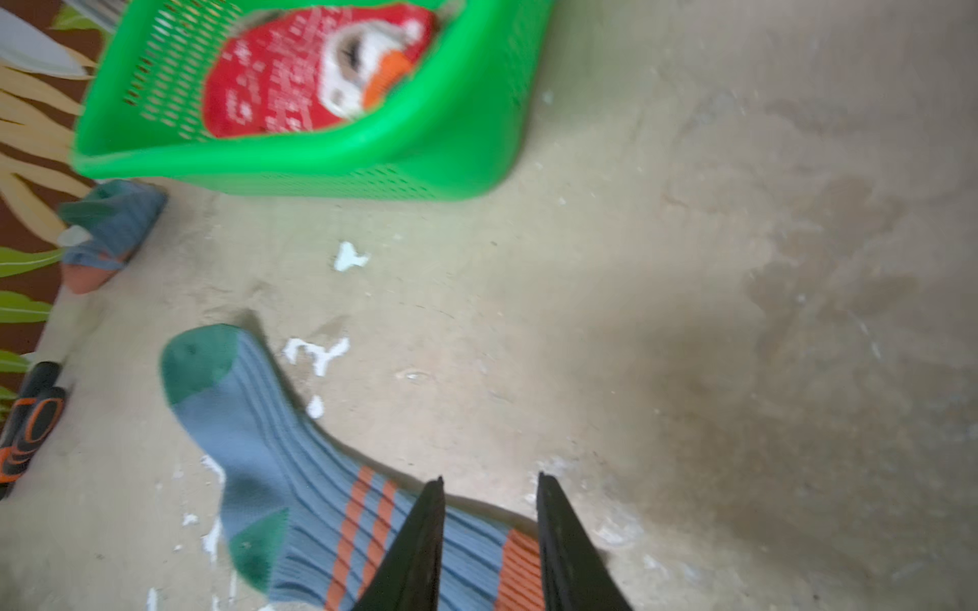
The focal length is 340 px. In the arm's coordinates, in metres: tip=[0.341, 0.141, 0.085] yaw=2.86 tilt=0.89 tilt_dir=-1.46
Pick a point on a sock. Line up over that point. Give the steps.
Sock: pixel (314, 514)
Going straight down, the gripper lands at: (553, 475)
Offset right in the picture ≈ -0.139 m
Offset up in the picture ≈ -0.027 m
Picture right, in the arm's axes = (cos(yaw), sin(yaw)) = (cos(2.86), sin(2.86)) = (-0.961, 0.278)
Picture up, in the arm's axes = (-sin(yaw), cos(yaw)) = (-0.278, -0.961)
Move = offset right · picture right + offset up · picture up = -0.139 · (-0.961, 0.278) + (-0.027) · (-0.278, -0.961) = (0.141, -0.013) m
Target = tip + move = (0.341, 0.141) + (0.141, -0.013) = (0.482, 0.128) m
Length of the move = √(0.141² + (-0.013)²) = 0.142 m
Lined up to begin with (within 0.02 m)? 0.142 ≥ 0.02, so no
